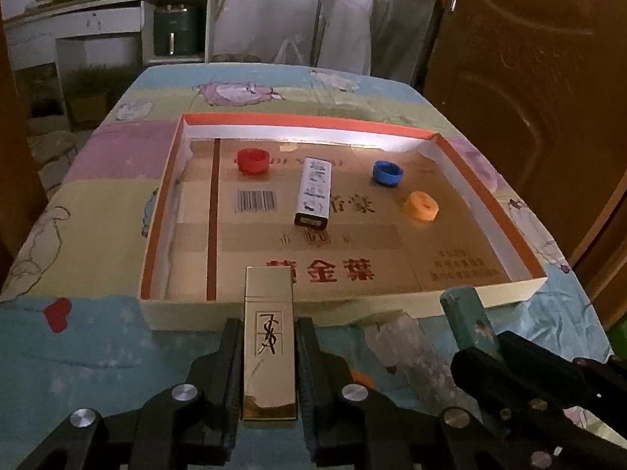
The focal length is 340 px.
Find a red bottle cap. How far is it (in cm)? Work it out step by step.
Pixel: (251, 160)
Opposite edges: (236, 162), (270, 162)
Apparent span = 270 - 236 = 34 px
True span ≈ 3.1 cm
Depth = focal length * true span / apparent span = 340 * 3.1 / 34 = 31.0 cm
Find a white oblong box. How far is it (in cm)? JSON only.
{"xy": [315, 197], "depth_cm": 26.1}
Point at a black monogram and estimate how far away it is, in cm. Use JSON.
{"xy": [268, 345], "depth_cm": 10.9}
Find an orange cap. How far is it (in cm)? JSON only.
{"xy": [420, 206], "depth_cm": 27.1}
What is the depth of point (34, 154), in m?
0.990
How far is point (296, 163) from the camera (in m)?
0.320
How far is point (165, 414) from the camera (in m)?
0.070
